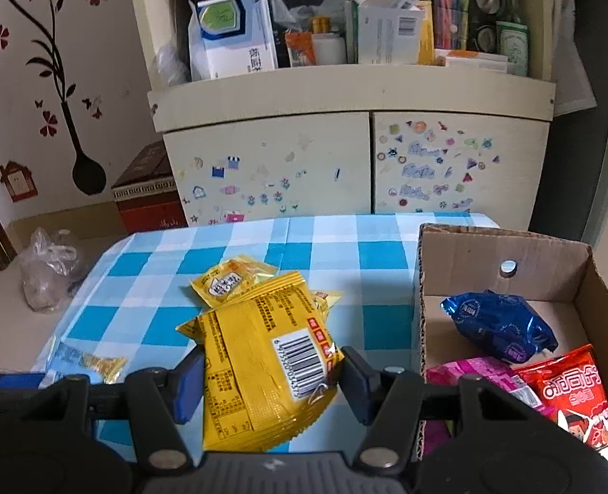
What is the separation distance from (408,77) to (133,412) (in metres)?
0.424

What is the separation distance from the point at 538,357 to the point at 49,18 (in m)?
1.232

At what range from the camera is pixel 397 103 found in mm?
398

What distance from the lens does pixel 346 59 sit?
406mm

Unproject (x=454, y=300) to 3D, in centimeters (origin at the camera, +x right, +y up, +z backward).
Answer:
(12.2, -4.2, -27.2)

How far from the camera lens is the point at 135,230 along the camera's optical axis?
2.293 feet

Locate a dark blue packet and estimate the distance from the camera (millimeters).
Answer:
(500, 326), 234 millimeters

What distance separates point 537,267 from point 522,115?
225 mm

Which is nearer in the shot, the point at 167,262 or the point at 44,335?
the point at 167,262

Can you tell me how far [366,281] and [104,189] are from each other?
94.0cm

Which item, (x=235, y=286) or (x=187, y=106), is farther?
(x=187, y=106)

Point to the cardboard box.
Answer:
(606, 301)

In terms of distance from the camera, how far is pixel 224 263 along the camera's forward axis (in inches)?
15.73

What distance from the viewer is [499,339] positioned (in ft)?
0.756

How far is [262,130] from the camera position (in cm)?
42.2

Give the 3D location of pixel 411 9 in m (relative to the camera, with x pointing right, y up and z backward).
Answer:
(0.122, 0.260, -0.320)

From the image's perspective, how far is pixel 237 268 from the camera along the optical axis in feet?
1.267

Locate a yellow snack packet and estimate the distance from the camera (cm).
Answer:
(263,359), 12.4 cm

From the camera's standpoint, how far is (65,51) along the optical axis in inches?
28.65

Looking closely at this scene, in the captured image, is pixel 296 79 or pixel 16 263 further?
pixel 16 263
